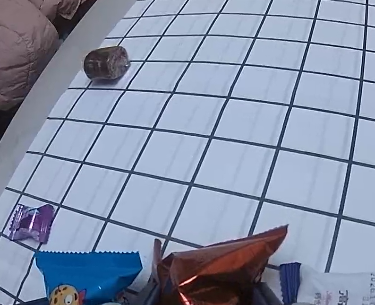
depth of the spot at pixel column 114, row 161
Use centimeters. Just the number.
25.9
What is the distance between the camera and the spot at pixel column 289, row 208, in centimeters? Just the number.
19.7
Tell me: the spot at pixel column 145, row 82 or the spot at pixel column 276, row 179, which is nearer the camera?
spot at pixel column 276, row 179
